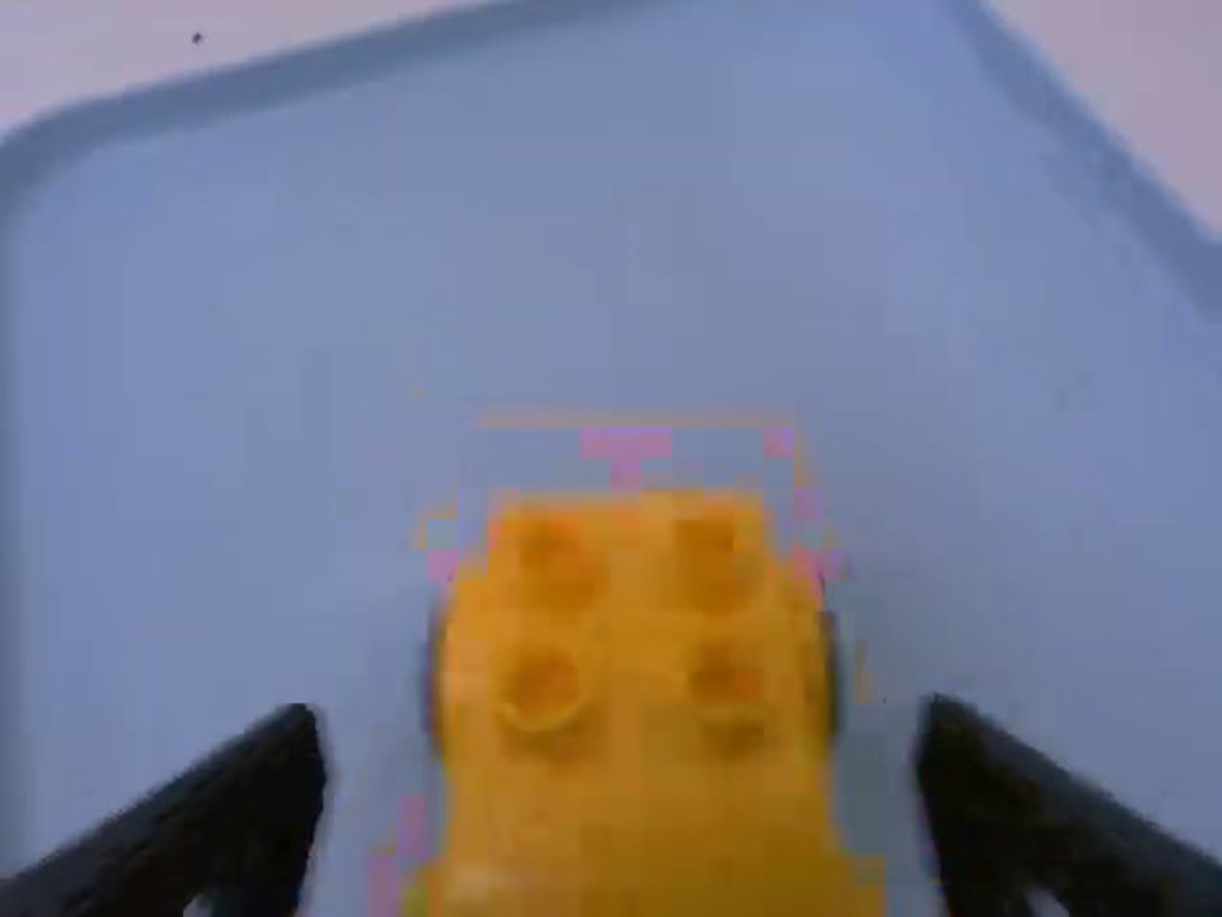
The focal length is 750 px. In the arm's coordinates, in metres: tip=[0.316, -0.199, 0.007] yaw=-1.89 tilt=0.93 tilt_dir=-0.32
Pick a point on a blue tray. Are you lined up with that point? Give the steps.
Blue tray: pixel (281, 272)
Going straight down, the gripper lands at: (622, 772)
Offset right in the picture ≈ -0.082 m
Offset up in the picture ≈ 0.114 m
Picture right, in the arm's axes = (cos(yaw), sin(yaw)) = (cos(-1.89), sin(-1.89)) = (-0.314, -0.949)
Picture up, in the arm's axes = (-sin(yaw), cos(yaw)) = (0.949, -0.314)
Move = offset right × picture right + offset up × picture up = -0.082 × (-0.314, -0.949) + 0.114 × (0.949, -0.314) = (0.134, 0.042) m
New position = tip + move = (0.316, -0.199) + (0.134, 0.042) = (0.450, -0.157) m
Length of the move = √(0.134² + 0.042²) = 0.140 m
Lined up (within 0.02 m)? 0.140 ≥ 0.02, so no
